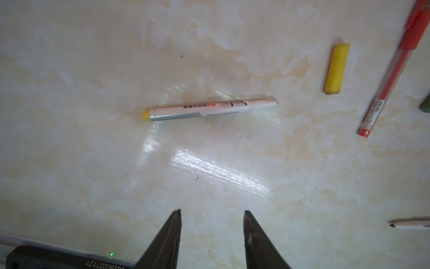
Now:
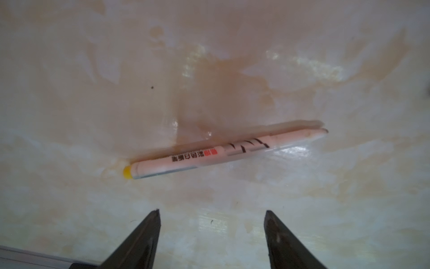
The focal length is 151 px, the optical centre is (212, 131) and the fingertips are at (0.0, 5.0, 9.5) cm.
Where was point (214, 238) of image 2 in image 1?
[196, 199]
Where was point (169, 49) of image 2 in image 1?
[198, 36]
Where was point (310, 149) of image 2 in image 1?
[269, 115]
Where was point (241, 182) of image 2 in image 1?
[225, 138]
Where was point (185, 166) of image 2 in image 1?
[192, 113]
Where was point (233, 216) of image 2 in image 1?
[215, 173]
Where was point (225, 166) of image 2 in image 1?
[217, 120]
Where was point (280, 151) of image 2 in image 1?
[252, 113]
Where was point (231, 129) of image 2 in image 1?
[224, 93]
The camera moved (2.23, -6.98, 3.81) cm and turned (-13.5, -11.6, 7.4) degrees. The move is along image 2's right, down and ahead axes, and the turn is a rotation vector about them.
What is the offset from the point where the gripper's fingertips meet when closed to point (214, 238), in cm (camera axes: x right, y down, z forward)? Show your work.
Match in image 1: (196, 199)
Lens distortion: small
With the camera's turn undone = (196, 199) rotated by (13.5, 11.6, -7.4) degrees = (233, 159)
Shift in y = 159 - 238 = -79 px
Pixels from centre = 159 - 131 = 28 px
Depth = (focal length × move down - pixels from centre × move ahead) / shift = (151 × (-6.98) - 28 × 3.81) / (-79) = (-1053.98 - 106.68) / (-79) = -1160.66 / (-79) = 14.7 cm
Right of the camera ≈ 0.3 cm
Down from the camera ≈ 9.8 cm
From the fingertips = (right, down, depth) - fingertips = (0.3, 9.8, 14.7) - (0.0, 5.0, 9.5) = (0.3, 4.8, 5.2) cm
Between the fingers? no
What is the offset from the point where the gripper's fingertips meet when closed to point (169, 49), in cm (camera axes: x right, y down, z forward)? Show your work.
Match in image 1: (198, 36)
Lens distortion: small, but non-square pixels can throw off triangulation
Depth ≈ 7.5 cm
Right of the camera ≈ -2.2 cm
Down from the camera ≈ -3.9 cm
From the fingertips = (right, down, depth) - fingertips = (-2.2, -3.9, 7.5) - (0.0, 5.0, 9.5) = (-2.2, -8.9, -2.0) cm
Between the fingers? no
